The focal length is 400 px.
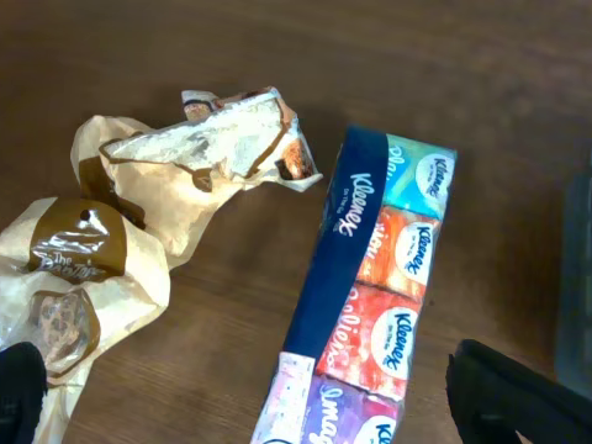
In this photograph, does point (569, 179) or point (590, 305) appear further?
point (569, 179)

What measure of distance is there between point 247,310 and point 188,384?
0.061 metres

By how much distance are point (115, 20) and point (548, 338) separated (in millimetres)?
456

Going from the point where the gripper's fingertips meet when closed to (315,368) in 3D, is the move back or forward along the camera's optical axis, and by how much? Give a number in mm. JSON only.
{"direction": "forward", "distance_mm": 113}

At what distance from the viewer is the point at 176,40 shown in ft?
1.225

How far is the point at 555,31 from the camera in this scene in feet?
1.348

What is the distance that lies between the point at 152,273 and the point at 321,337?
0.101m

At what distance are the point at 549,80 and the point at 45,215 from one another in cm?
43.6

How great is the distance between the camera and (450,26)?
15.92 inches

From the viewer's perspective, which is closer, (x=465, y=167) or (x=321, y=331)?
(x=321, y=331)

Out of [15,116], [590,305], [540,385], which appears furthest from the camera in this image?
[15,116]

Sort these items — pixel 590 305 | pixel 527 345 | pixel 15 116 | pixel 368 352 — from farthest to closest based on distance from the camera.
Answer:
1. pixel 15 116
2. pixel 527 345
3. pixel 590 305
4. pixel 368 352

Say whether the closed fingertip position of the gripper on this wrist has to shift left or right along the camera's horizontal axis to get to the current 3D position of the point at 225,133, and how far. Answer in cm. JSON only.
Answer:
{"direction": "left", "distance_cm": 3.6}

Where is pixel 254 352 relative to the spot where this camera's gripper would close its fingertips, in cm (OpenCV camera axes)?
(-1.8, 5.3, 17.1)

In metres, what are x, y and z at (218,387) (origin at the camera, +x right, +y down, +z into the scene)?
(-0.050, 0.107, 0.255)

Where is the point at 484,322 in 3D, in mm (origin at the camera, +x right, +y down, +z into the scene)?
(129, 70, 289)

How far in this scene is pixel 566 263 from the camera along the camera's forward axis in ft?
0.950

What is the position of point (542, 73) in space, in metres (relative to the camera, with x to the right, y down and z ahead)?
(0.225, -0.137, 0.388)

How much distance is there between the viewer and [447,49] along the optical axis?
392mm

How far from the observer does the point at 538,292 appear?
30.1cm

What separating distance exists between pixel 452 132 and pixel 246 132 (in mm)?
190

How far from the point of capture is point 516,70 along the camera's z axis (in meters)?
0.387

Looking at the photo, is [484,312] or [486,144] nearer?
[484,312]

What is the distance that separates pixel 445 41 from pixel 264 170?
244mm

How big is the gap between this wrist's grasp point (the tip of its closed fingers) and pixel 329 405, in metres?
0.124

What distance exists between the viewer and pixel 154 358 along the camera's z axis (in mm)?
258

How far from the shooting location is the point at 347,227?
0.237 meters
